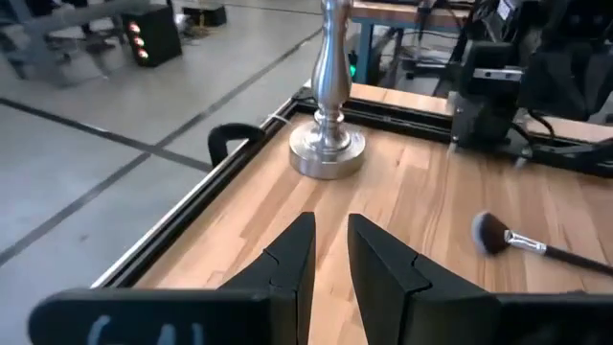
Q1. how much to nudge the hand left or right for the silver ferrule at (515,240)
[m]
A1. 0.247 meters to the right

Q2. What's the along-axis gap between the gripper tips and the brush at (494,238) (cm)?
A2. 23.8 centimeters

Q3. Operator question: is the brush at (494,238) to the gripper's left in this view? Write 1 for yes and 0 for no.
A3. 0

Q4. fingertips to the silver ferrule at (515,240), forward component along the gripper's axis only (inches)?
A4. 9.4 inches

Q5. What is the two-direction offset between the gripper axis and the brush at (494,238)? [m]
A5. 0.220 meters to the right; 0.148 meters down

